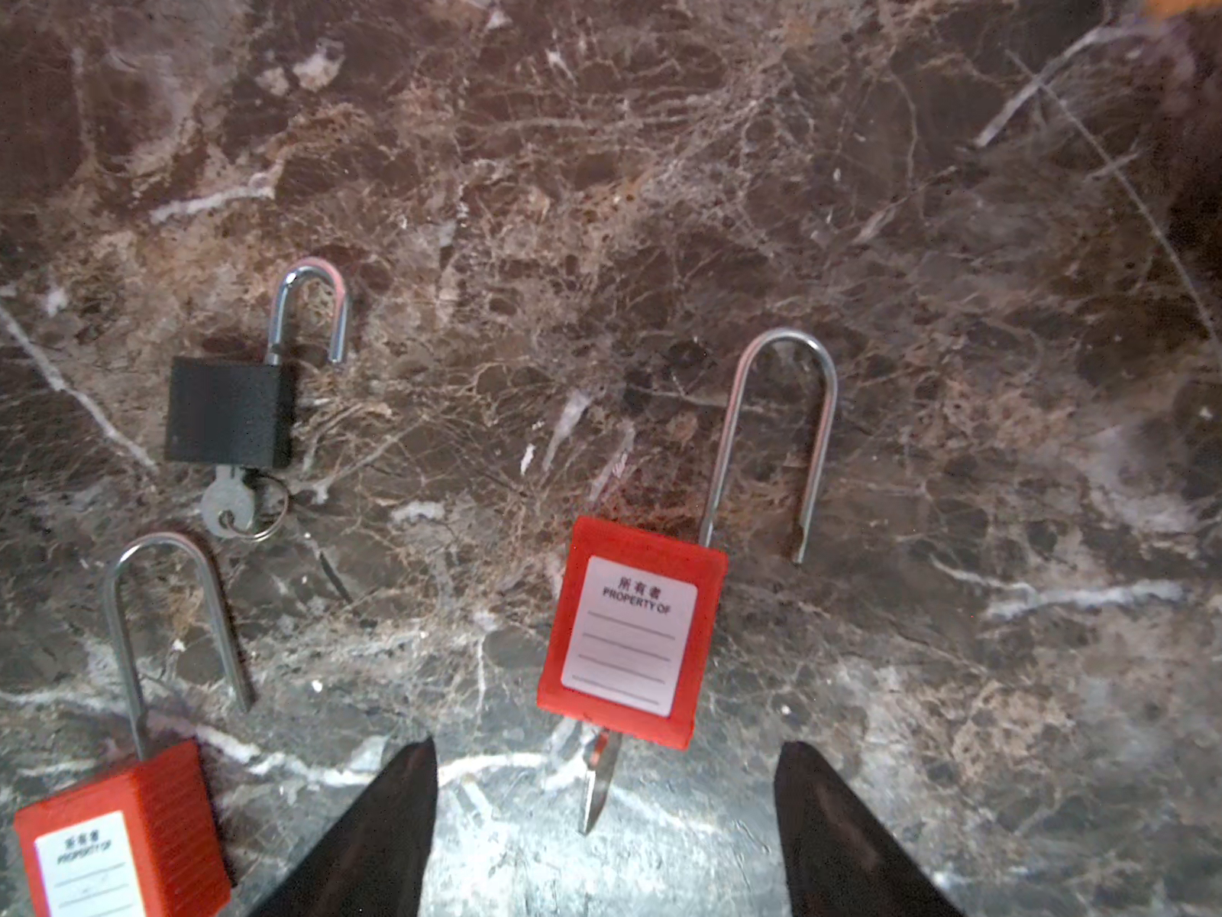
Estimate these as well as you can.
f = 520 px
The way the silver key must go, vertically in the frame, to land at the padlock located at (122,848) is down.
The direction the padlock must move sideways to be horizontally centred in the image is right.
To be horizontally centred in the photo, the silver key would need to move right.
